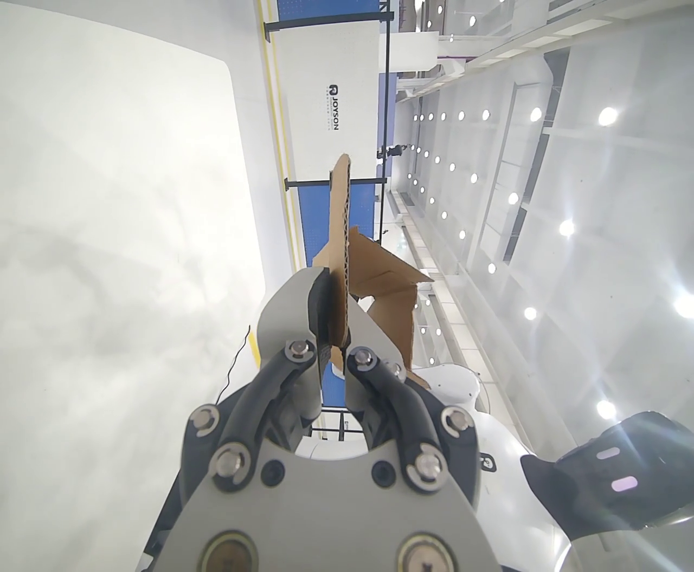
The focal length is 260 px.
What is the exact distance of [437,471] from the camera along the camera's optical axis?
5.5cm

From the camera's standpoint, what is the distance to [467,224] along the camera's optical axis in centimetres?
613.6

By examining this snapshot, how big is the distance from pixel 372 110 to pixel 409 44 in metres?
2.668

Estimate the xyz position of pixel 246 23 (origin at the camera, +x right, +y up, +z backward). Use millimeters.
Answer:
(-670, 2115, -1900)

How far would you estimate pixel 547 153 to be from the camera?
4146mm

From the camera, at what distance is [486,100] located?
5.282m

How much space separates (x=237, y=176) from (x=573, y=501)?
0.935 m

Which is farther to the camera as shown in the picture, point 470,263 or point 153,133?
point 470,263

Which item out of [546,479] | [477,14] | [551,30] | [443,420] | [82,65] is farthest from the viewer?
[477,14]

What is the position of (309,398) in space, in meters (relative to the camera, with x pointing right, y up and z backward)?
(-0.008, -0.039, -0.092)

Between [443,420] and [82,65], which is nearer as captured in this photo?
[443,420]

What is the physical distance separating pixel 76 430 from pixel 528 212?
19.904ft

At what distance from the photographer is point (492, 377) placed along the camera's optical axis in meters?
5.045

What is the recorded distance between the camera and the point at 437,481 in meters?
0.054

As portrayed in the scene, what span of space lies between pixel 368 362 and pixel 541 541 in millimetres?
544

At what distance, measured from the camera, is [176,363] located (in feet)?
1.361

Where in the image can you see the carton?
(387, 273)

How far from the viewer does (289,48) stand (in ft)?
7.822
